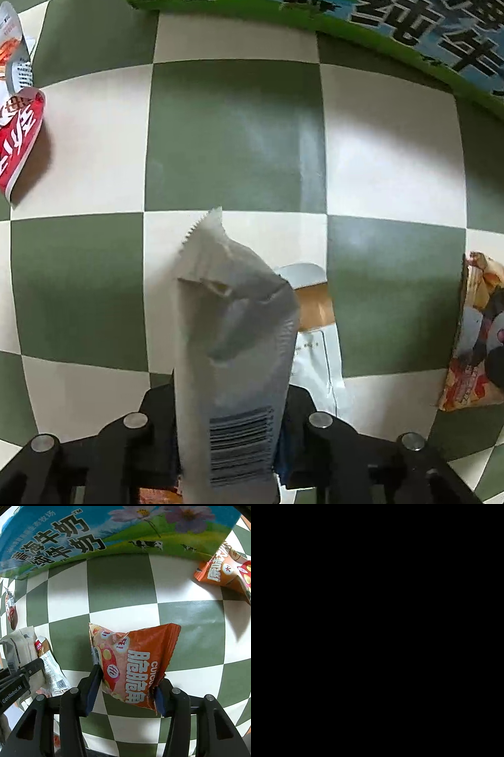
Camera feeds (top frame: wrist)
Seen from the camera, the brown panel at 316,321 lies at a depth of 123 millimeters.
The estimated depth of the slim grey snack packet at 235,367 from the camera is 60 millimeters.
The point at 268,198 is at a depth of 121 millimeters.
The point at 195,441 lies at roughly 63 millimeters from the camera.
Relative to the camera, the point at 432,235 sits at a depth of 123 millimeters.
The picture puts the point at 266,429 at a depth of 67 millimeters.
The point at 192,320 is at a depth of 59 millimeters.
